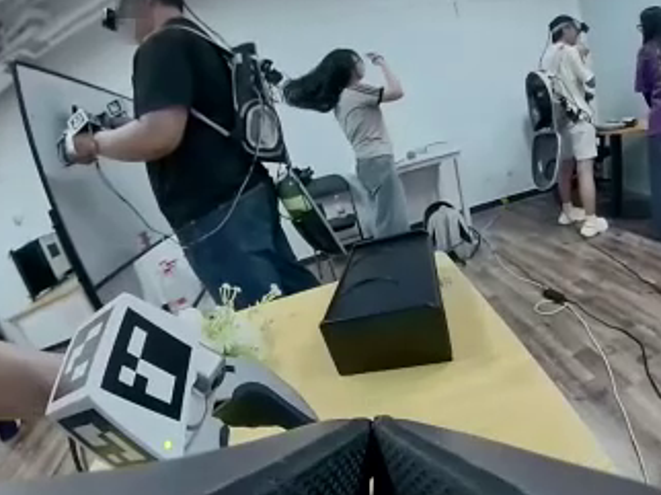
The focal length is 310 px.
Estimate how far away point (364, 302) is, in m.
0.38
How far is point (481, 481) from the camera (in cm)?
6.1
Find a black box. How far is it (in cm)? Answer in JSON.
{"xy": [386, 321], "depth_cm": 34.4}
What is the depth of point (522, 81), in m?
3.12
